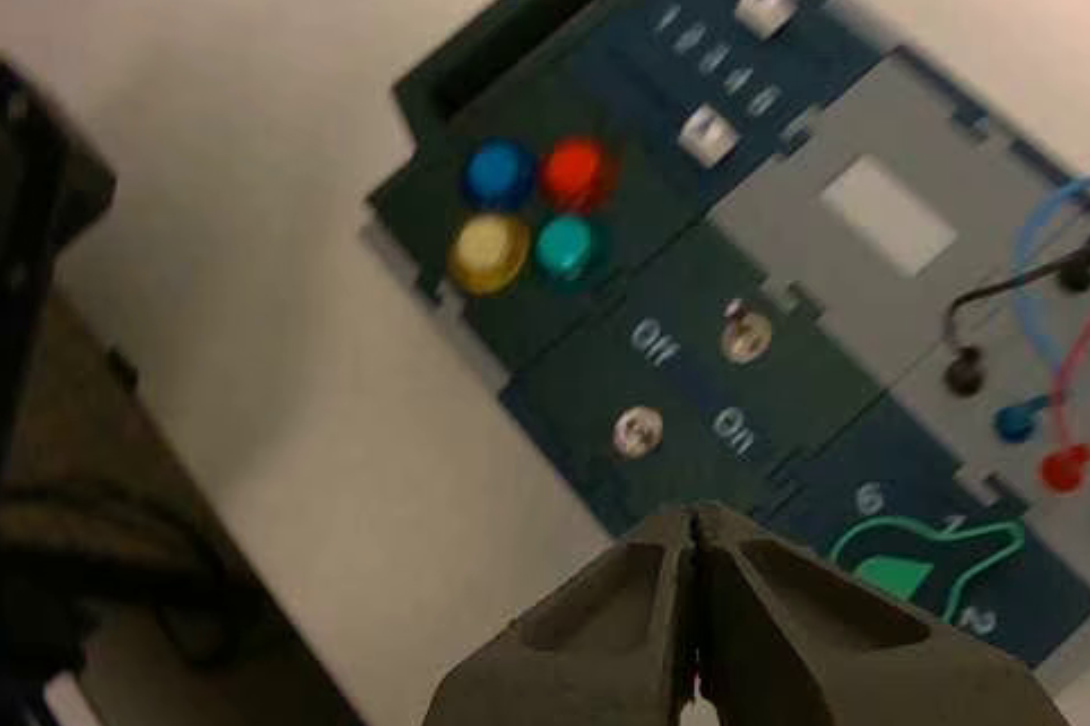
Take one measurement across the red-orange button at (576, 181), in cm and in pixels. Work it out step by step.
True size ≈ 2.9 cm
Edges: (576, 139), (576, 211)
Apparent size = 211 - 139 = 72 px
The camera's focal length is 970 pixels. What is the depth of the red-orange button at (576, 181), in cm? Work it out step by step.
Distance from the camera = focal length * true size / apparent size = 970 * 2.9 / 72 = 39.1 cm
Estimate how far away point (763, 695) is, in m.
0.098
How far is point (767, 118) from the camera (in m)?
0.389
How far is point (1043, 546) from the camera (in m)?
0.324
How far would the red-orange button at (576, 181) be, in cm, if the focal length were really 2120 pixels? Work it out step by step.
Distance from the camera = focal length * true size / apparent size = 2120 * 2.9 / 72 = 85.4 cm
